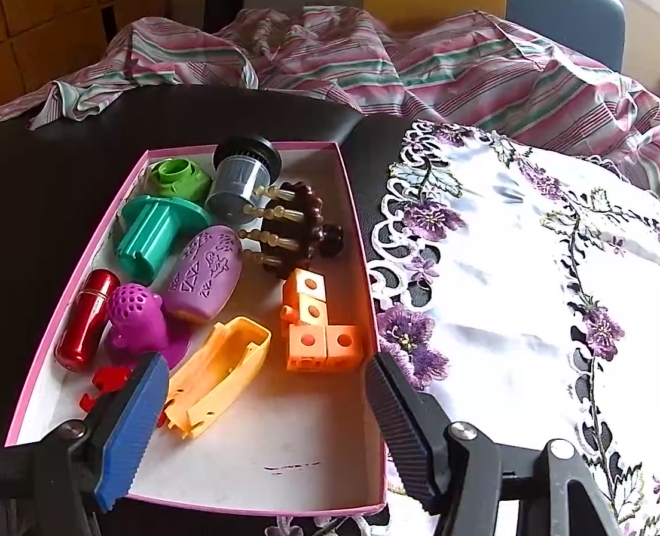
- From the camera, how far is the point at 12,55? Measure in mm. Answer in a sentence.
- The depth of the point at 12,55 is 605mm.
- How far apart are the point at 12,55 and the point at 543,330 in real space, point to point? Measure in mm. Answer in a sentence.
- The straight-line distance between the point at 12,55 and the point at 543,330 is 1273mm.
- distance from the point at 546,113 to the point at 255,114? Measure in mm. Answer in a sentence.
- Measured in 3D, the distance from the point at 546,113 to the point at 255,114 is 494mm.
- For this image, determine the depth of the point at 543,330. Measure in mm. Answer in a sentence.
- Looking through the camera, the point at 543,330 is about 245mm away.
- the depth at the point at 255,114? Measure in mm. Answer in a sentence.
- The point at 255,114 sits 457mm from the camera.
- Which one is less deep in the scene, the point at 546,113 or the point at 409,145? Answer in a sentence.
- The point at 546,113 and the point at 409,145 differ in depth, and the closer of them is the point at 409,145.
